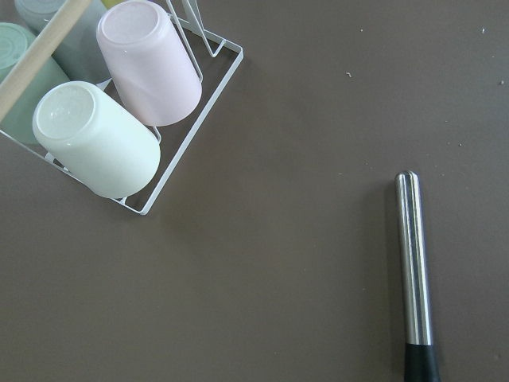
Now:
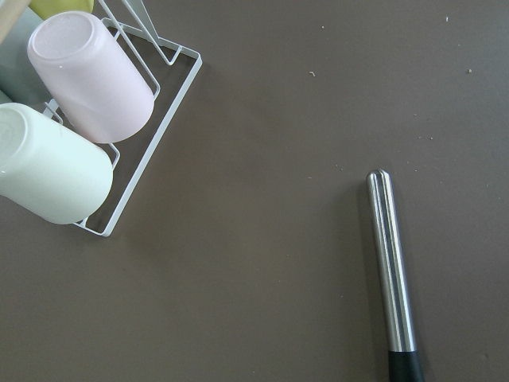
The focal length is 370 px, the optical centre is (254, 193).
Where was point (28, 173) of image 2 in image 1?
[91, 147]
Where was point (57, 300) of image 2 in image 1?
[94, 271]
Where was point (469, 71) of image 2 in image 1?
[501, 82]
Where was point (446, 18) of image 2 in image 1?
[482, 30]
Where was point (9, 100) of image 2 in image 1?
[70, 80]
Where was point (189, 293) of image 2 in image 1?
[218, 274]
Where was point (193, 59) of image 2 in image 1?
[235, 52]
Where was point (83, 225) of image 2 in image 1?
[122, 202]
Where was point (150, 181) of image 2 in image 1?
[187, 166]
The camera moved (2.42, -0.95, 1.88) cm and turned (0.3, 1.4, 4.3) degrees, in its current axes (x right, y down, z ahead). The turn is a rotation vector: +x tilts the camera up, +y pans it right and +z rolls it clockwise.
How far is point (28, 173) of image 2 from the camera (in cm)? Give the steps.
In image 1: (91, 147)
Lens distortion: small
Corrected for the turn = (91, 147) rotated by (-0.3, -1.4, -4.3) degrees = (77, 161)
Parallax in x = 77 - 28 = 49 px
Pixels from centre = 77 - 254 = -177 px
Depth = (focal length * move right - pixels from centre * move ahead) / parallax = (370 * 2.42 - (-177) * 1.88) / 49 = (895.4 - (-332.76)) / 49 = 1228.16 / 49 = 25.1 cm
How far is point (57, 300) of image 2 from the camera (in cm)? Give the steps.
In image 1: (94, 271)
Lens distortion: small
Corrected for the turn = (94, 271) rotated by (-0.3, -1.4, -4.3) degrees = (89, 286)
Parallax in x = 89 - 57 = 32 px
Pixels from centre = 89 - 254 = -165 px
Depth = (focal length * move right - pixels from centre * move ahead) / parallax = (370 * 2.42 - (-165) * 1.88) / 32 = (895.4 - (-310.2)) / 32 = 1205.6 / 32 = 37.7 cm
